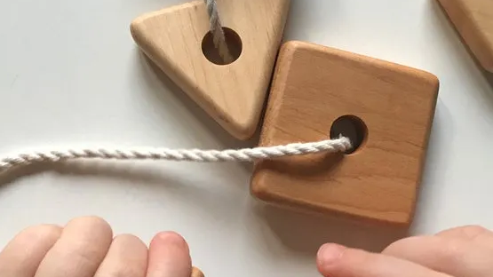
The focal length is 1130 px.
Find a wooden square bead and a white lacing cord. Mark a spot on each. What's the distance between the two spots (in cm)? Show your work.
Wooden square bead: pixel (357, 114), depth ≈ 36.0 cm
White lacing cord: pixel (79, 154), depth ≈ 35.9 cm
Gap in the image plane ≈ 8.9 cm
Depth gap = 36.0 - 35.9 = 0.1 cm
Total distance = √(gap in the image plane² + depth gap²) = √(8.9² + 0.1²) = 8.9 cm
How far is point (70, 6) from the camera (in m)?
0.371
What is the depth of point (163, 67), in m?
0.361
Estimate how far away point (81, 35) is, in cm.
36.9
